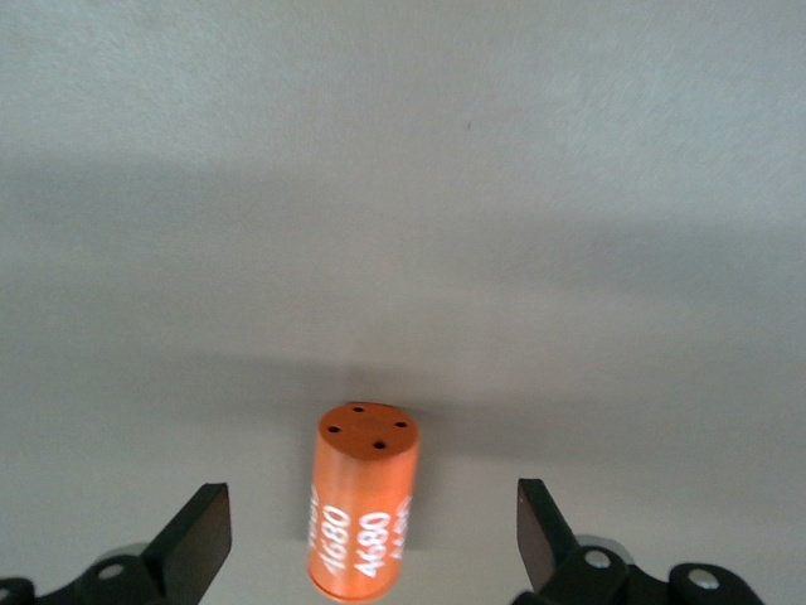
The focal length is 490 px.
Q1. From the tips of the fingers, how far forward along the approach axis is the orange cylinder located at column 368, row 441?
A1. Something like 0.045 meters.

